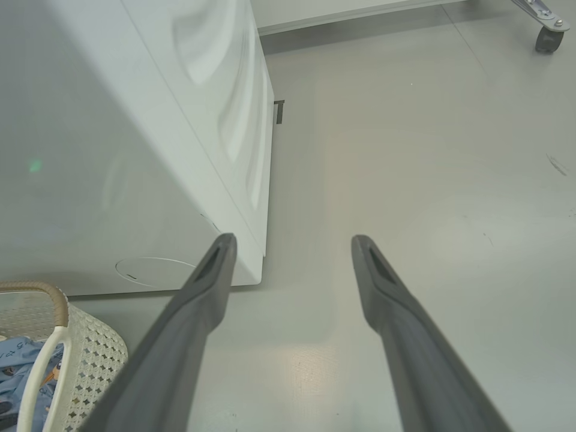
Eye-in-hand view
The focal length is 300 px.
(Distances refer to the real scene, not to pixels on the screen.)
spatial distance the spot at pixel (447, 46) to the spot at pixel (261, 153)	50.4 cm
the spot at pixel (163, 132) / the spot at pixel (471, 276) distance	36.9 cm
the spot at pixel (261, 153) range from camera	45.5 cm
